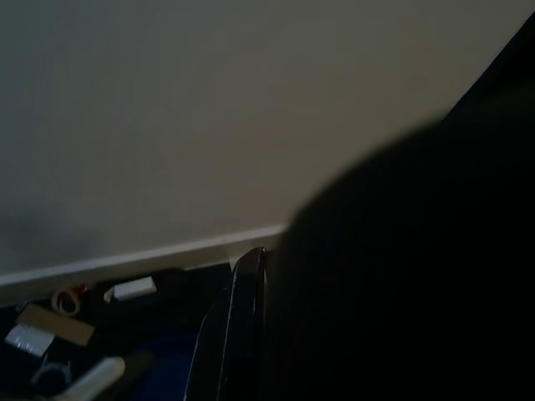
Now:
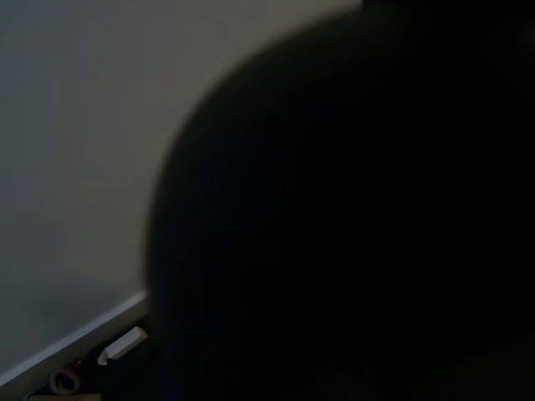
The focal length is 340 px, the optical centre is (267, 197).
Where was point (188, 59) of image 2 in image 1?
[343, 15]
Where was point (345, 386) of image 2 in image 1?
on the gripper
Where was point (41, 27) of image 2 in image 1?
out of view
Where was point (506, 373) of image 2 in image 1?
on the gripper
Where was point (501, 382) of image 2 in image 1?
on the gripper
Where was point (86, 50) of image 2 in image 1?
out of view
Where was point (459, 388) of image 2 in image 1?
on the gripper
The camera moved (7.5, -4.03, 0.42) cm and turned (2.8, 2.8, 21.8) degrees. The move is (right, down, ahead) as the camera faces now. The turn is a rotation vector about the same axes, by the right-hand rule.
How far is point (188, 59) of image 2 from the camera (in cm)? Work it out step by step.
Same point in image 1: (343, 15)
Lens distortion: small
With the camera's turn undone = (343, 15) rotated by (-2.8, -2.8, -21.8) degrees = (257, 25)
Shift in x = 257 − 188 = 69 px
Pixels from centre = 257 − 267 = -10 px
Depth = (focal length × move right − pixels from centre × move ahead) ÷ shift = (340 × 7.5 − (-10) × 0.42) ÷ 69 = (2550 − (-4.2)) ÷ 69 = 2554.2 ÷ 69 = 37.0 cm
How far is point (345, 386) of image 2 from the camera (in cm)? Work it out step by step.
Same point in image 1: it moves with the camera, so can't triangulate
Estimated depth ≈ 10.2 cm
